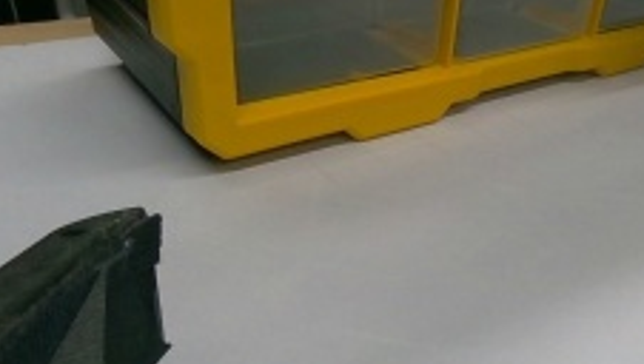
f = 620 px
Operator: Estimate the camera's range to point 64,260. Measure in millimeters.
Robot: 76 millimeters
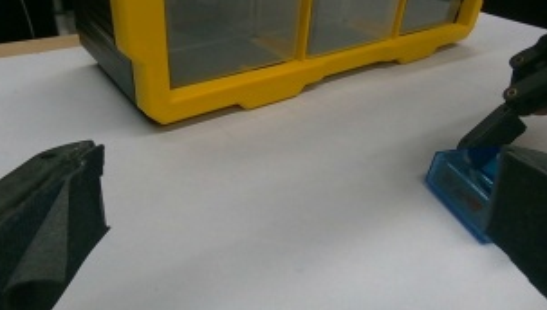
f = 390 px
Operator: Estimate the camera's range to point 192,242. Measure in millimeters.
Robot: 186 millimeters
